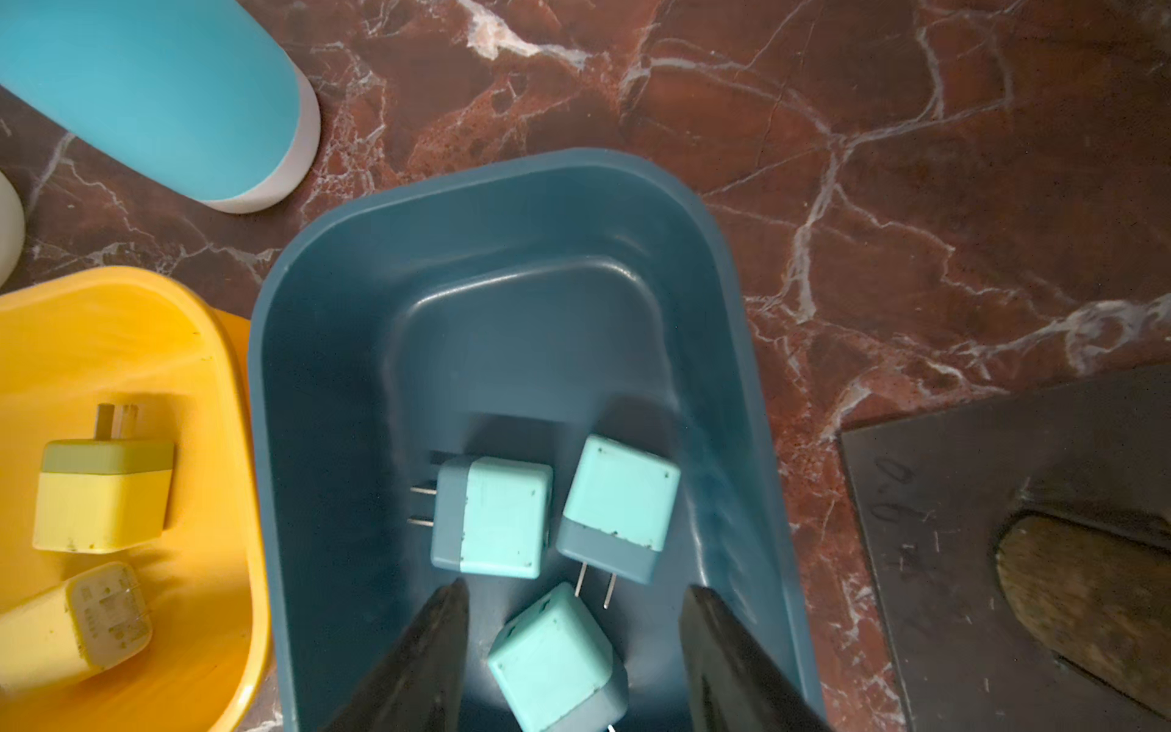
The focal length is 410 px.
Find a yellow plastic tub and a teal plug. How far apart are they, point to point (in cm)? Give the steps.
Yellow plastic tub: at (107, 333), depth ≈ 18.1 cm
Teal plug: at (490, 524), depth ≈ 16.6 cm
Gap in the image plane ≈ 18.7 cm
Depth gap = 18.1 − 16.6 = 1.5 cm
Total distance = √(gap in the image plane² + depth gap²) = √(18.7² + 1.5²) = 18.8 cm
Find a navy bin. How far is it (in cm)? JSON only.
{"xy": [506, 308], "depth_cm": 19.6}
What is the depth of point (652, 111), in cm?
20.2
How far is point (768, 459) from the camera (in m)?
0.123
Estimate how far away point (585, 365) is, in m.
0.192
